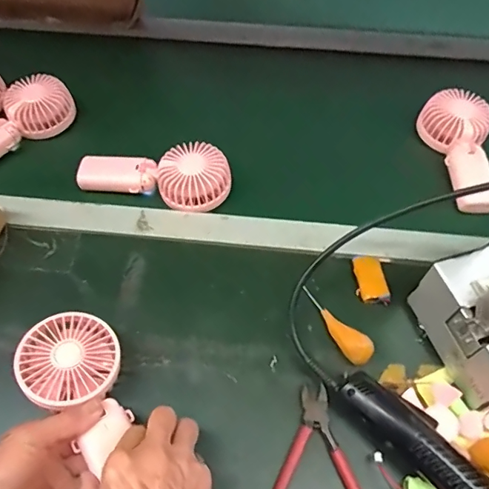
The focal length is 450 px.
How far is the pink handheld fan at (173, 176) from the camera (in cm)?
55.5
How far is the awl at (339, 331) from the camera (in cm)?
46.4
